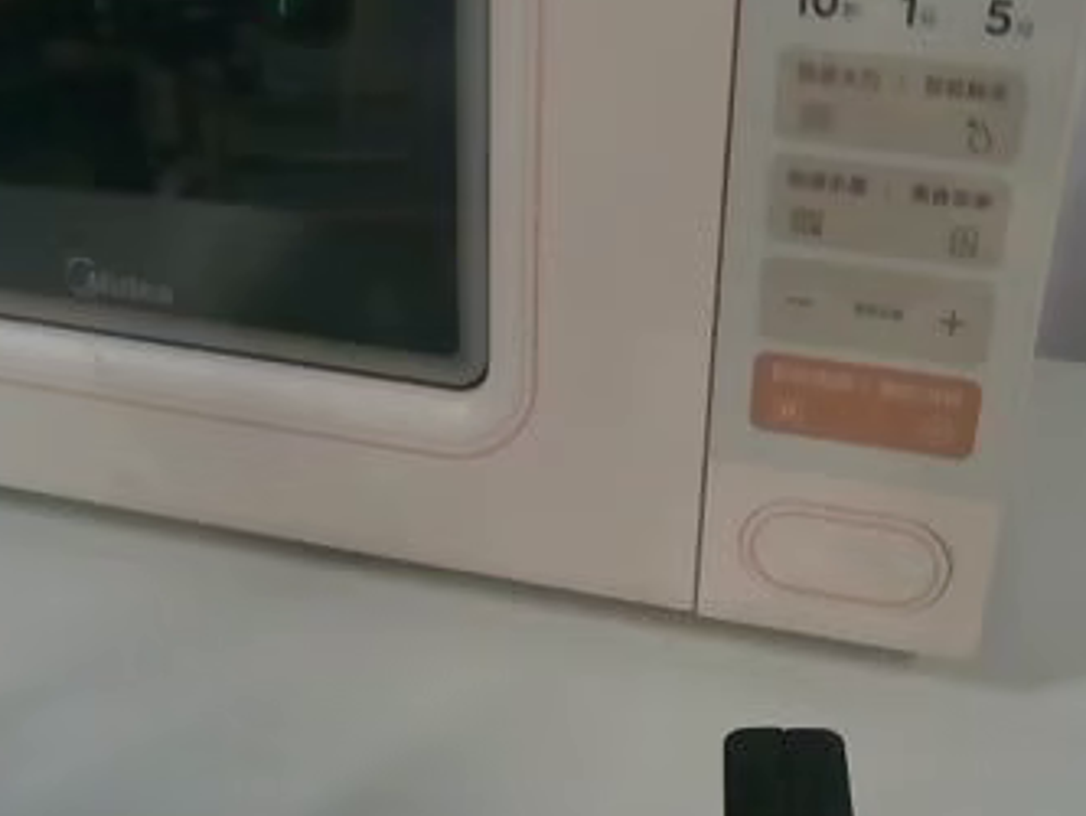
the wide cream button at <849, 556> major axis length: 6 centimetres
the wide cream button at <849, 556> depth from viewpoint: 35 centimetres
